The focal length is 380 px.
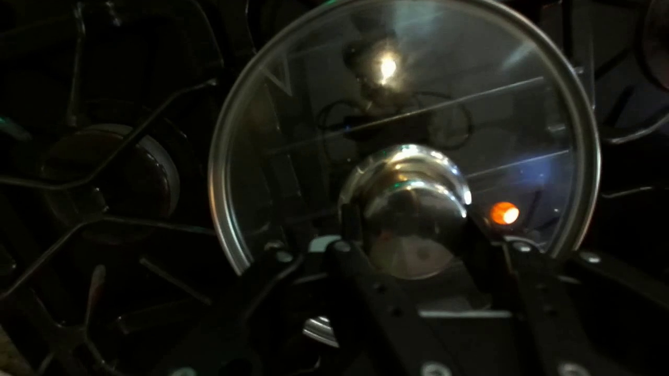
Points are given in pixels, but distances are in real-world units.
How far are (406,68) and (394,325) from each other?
0.136m

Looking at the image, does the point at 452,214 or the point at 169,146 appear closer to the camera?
the point at 452,214

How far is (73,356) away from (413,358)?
0.358m

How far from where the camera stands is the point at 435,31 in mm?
176

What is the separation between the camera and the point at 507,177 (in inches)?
7.96

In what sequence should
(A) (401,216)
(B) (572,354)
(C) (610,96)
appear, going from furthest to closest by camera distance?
(C) (610,96) → (A) (401,216) → (B) (572,354)

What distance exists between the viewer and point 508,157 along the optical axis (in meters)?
0.199

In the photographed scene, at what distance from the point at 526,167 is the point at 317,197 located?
0.113m

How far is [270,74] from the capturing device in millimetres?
181

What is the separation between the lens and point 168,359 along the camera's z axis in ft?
0.263

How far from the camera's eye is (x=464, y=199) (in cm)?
16.2

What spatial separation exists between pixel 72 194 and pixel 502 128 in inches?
10.51

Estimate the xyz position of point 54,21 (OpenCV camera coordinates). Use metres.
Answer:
(-0.177, -0.105, 0.240)

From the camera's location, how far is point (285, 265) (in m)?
0.113

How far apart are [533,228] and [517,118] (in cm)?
6.2

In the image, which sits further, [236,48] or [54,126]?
[54,126]

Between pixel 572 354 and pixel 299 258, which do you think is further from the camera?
pixel 299 258

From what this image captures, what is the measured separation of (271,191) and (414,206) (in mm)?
94

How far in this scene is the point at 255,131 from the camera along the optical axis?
197 millimetres

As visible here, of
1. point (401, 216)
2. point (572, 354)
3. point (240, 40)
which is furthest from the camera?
point (240, 40)

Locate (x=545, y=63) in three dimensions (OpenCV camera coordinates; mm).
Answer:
(95, -57, 175)

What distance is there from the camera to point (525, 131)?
19.2cm

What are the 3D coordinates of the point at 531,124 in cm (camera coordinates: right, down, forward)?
(9.6, -3.2, 18.9)
